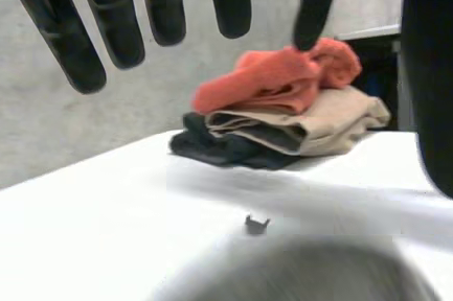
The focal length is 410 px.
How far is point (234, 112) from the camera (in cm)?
57.6
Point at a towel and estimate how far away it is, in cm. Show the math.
Location: (282, 79)
Edges: (270, 52), (281, 111)
Size in pixels = √((281 − 270)² + (111 − 52)²) = 60 px
Actual size ≈ 8.3 cm
Depth = focal length × actual size / size in pixels = 410 × 8.3 / 60 = 56.7 cm
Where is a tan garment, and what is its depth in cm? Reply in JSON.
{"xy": [341, 116], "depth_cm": 56.2}
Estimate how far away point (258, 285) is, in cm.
30.8
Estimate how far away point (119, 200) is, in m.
0.533
